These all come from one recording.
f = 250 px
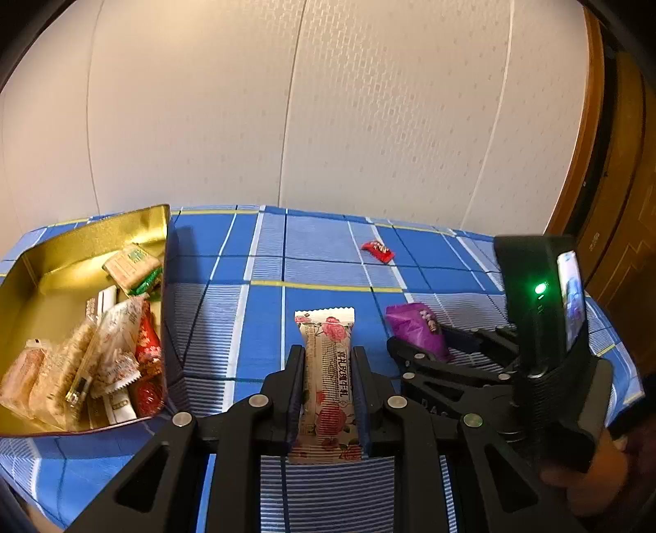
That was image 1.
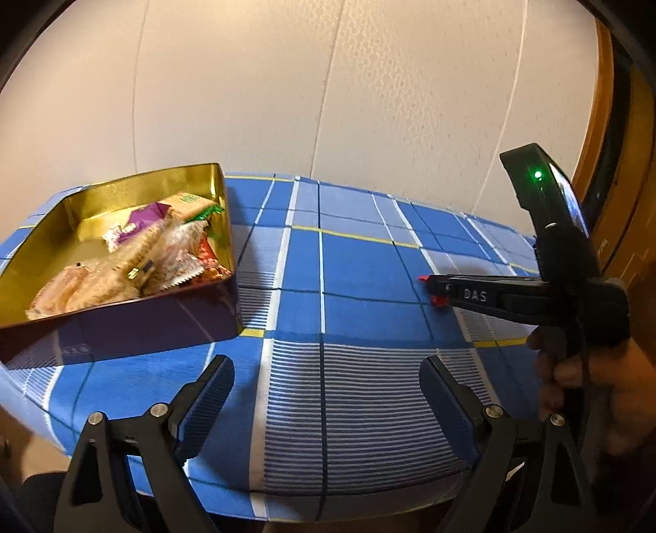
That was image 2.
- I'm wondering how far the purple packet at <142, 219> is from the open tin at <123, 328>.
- 133mm
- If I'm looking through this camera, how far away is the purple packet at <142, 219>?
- 207mm
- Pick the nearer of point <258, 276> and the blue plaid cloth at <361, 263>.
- point <258, 276>
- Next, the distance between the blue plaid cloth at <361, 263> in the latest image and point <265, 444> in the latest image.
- 208mm
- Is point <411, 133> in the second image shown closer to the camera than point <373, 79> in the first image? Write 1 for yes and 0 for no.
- 0
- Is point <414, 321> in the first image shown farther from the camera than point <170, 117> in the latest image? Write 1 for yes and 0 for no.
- 0
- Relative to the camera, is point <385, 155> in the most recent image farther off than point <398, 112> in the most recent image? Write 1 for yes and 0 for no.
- 1
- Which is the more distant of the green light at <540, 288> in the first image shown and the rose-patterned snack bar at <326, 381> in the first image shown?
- the rose-patterned snack bar
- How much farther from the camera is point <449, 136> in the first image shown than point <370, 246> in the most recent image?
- 51mm
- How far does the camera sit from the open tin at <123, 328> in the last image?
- 133mm
